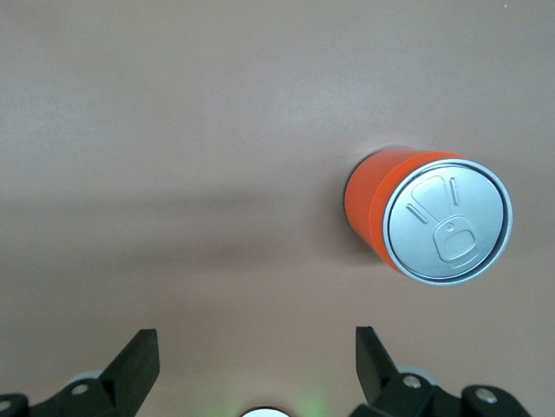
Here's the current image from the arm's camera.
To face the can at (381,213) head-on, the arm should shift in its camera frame up.
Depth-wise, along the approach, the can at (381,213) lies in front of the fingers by 26.2 centimeters.
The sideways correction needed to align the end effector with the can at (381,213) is 14.2 centimeters right.
